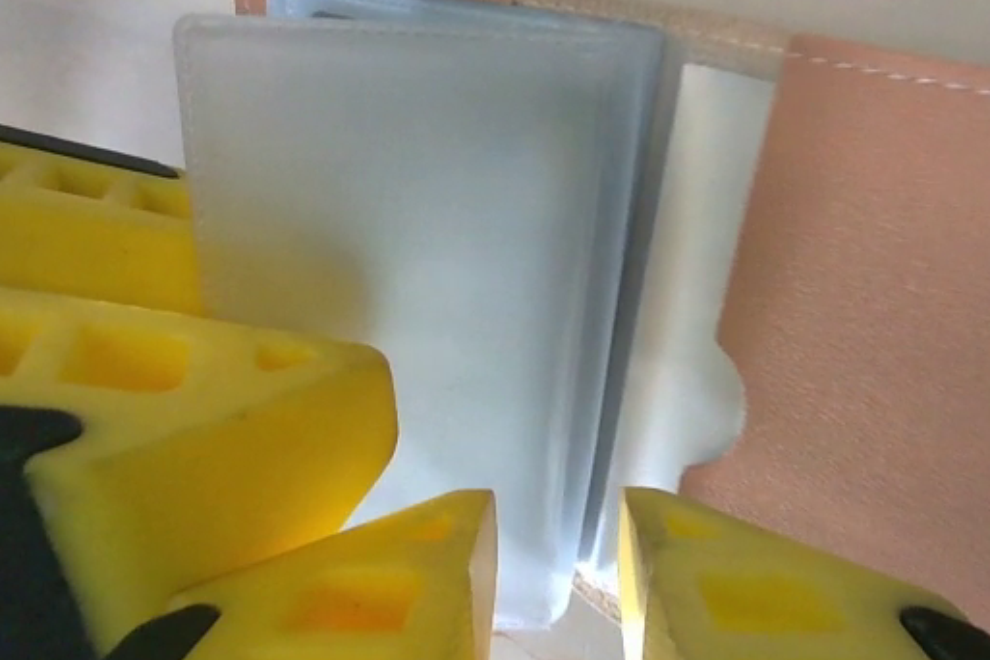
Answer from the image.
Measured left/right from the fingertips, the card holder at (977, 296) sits 4.9 centimeters to the right.
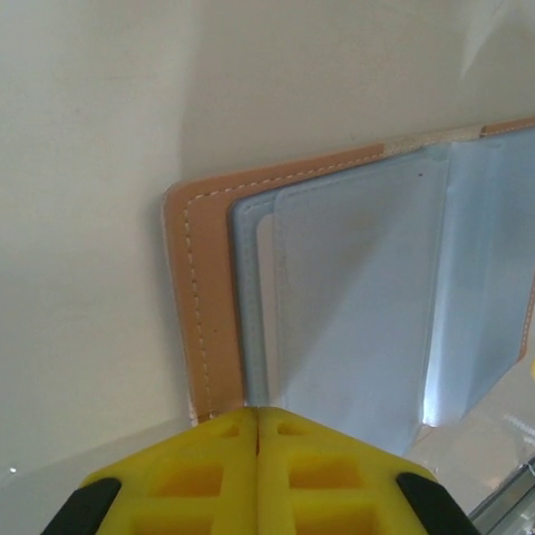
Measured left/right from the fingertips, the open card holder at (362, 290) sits 2.5 centimeters to the right.
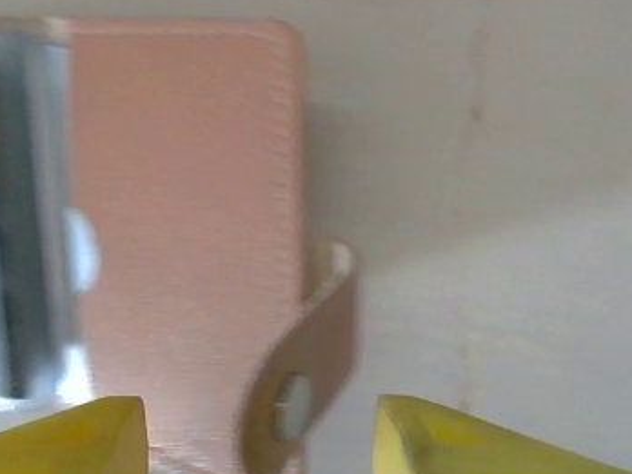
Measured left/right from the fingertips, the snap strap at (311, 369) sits 1.1 centimeters to the right.
